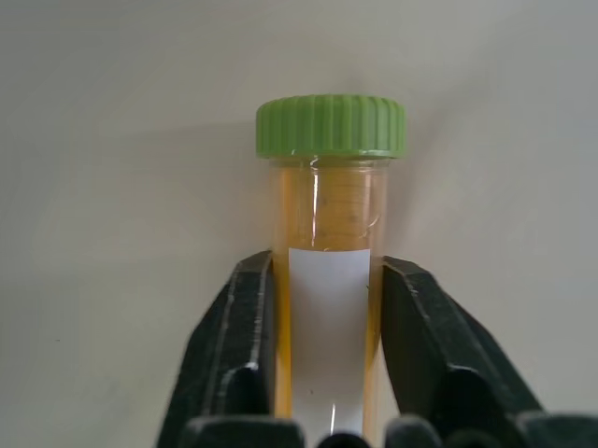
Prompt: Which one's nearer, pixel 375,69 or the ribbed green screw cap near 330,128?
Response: the ribbed green screw cap near 330,128

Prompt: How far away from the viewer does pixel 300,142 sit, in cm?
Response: 7.6 cm

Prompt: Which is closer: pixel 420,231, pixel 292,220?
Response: pixel 292,220

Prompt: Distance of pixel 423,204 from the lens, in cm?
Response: 11.4 cm

